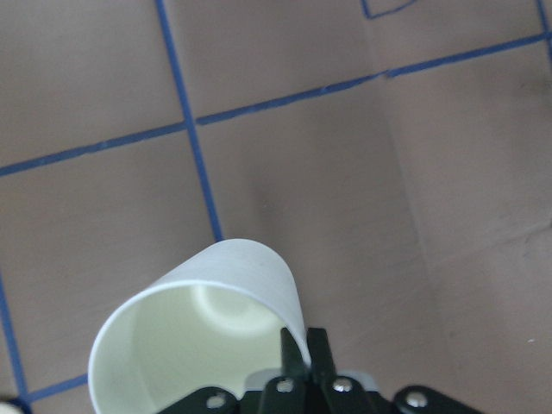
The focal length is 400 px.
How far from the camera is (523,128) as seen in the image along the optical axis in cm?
53.0

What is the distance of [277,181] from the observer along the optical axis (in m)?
0.481

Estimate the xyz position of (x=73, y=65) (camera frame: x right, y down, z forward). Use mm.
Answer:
(-235, -165, 460)

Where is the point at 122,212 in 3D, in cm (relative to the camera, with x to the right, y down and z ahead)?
(-17.6, 0.4, 45.5)

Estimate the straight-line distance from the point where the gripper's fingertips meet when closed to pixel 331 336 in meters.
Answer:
0.334

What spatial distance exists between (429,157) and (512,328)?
0.243 metres

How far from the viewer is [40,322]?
0.435 m

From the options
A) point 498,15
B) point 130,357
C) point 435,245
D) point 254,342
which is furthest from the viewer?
point 498,15

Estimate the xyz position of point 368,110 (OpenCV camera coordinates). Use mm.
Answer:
(114, -123, 503)

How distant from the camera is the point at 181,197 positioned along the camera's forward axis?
465 mm

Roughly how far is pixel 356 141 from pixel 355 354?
258 millimetres

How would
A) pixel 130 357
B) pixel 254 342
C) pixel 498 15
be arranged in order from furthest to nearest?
pixel 498 15 > pixel 254 342 > pixel 130 357

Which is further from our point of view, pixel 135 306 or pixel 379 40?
pixel 379 40

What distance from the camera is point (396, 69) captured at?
1.679 feet

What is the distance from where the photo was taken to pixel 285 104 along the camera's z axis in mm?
489

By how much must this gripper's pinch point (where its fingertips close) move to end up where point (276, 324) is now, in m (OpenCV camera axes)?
(-0.013, 0.001, 0.042)

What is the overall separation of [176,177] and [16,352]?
10.02 inches

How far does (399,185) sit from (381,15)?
8.67 inches

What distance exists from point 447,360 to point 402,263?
13.2 centimetres

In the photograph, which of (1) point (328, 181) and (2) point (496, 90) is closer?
(1) point (328, 181)

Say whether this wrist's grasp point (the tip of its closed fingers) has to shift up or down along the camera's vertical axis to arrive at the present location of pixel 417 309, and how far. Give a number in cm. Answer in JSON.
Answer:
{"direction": "down", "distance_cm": 6.7}

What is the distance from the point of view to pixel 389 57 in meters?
0.512

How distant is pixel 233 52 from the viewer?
485 mm

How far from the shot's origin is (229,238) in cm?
46.8

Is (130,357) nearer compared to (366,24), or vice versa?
(130,357)

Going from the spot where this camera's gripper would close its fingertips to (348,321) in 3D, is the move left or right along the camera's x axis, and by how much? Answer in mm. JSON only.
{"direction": "right", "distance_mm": 72}

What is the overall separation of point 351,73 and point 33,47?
37.5cm
